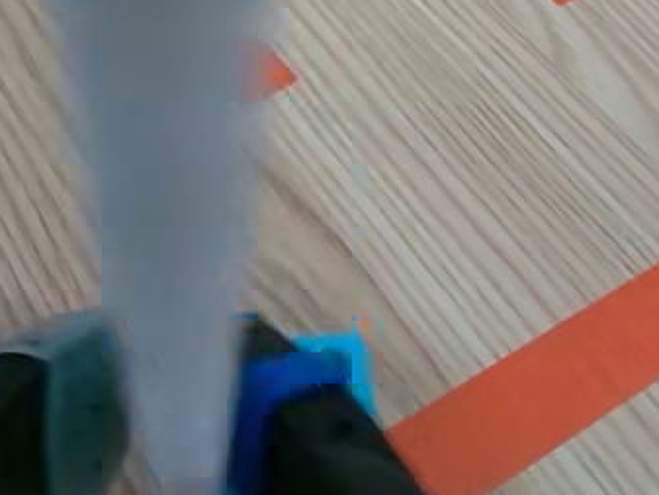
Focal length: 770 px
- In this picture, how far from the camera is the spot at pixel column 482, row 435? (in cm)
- Around 15.0 centimeters.
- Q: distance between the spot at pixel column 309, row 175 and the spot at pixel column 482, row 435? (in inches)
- About 2.7 inches, straight-line.
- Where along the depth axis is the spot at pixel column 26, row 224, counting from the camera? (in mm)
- Around 161 millimeters.
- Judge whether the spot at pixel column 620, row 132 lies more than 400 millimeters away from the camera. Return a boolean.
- false
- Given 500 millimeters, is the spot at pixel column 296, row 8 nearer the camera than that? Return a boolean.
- true
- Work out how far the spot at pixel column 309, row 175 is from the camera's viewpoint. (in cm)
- The depth is 17.6 centimeters.
